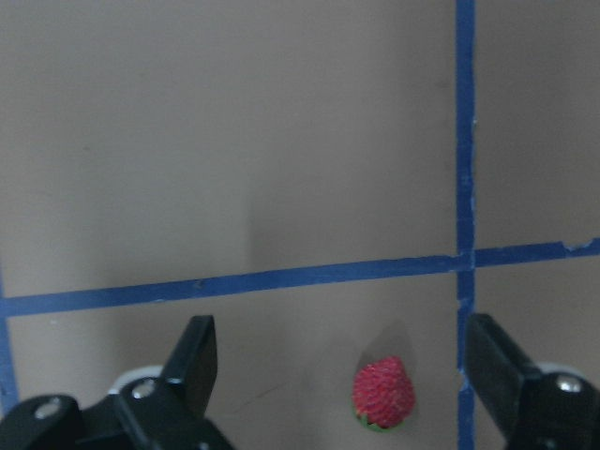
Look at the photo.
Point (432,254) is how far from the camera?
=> Looking through the camera, point (432,254) is about 22.8 cm away.
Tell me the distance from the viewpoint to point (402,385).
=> The distance between the lens and point (402,385) is 22.5 cm.
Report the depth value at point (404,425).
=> The camera is separated from point (404,425) by 24.0 cm.
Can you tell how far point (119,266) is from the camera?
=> The range from the camera to point (119,266) is 21.6 cm.
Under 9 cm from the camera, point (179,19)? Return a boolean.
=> false
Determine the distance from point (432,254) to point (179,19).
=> Measured in 3D, the distance from point (432,254) to point (179,19) is 16.9 cm.
